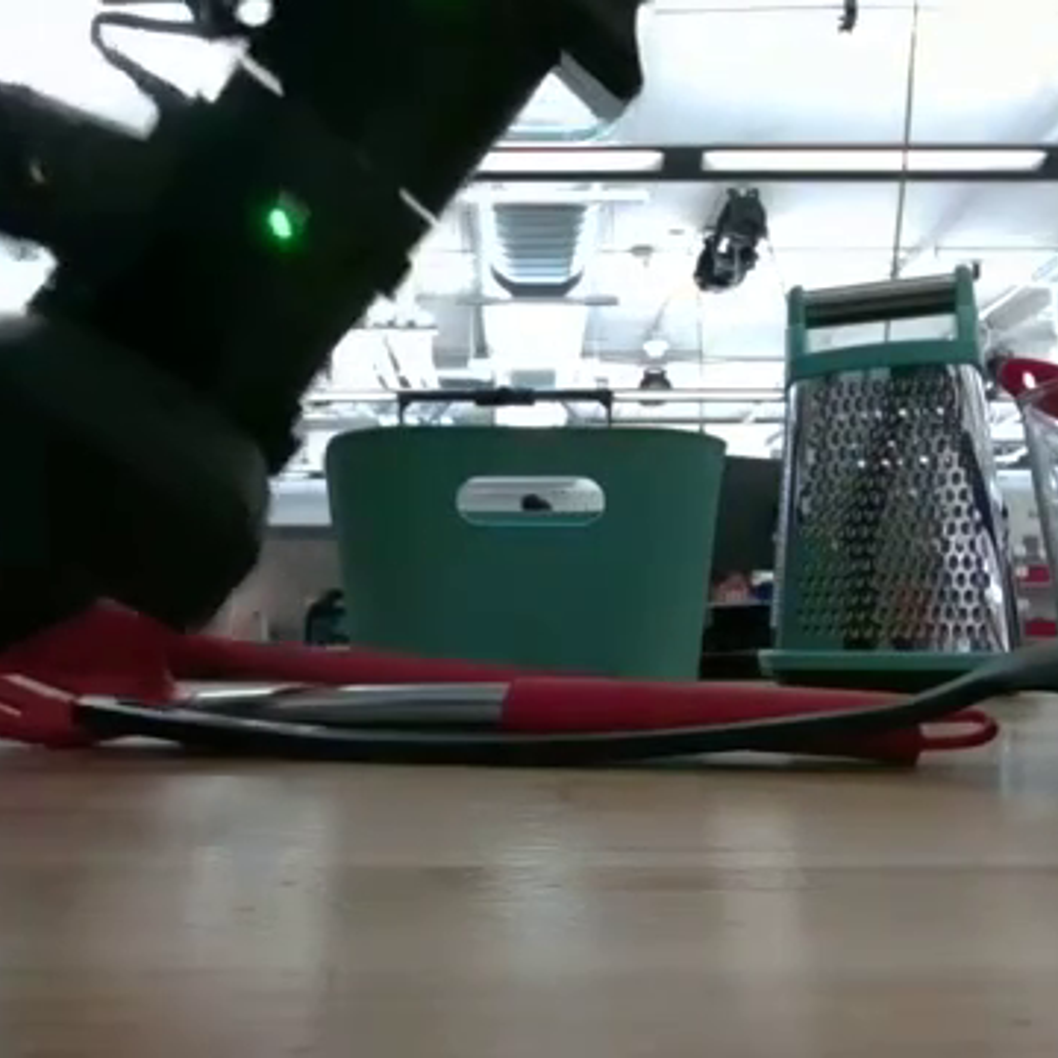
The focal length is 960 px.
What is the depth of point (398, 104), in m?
0.199
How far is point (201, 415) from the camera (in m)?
0.170
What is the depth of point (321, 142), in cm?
19.9
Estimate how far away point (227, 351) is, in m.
0.209
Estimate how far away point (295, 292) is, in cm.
20.9
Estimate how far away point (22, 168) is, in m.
0.186
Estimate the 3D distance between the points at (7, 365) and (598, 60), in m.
0.137
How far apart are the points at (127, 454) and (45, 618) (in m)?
0.111
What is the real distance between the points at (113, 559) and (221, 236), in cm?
8.2
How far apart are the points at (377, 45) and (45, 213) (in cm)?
7.6
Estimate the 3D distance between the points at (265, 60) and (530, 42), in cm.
5.6
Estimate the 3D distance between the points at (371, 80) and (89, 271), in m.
0.070
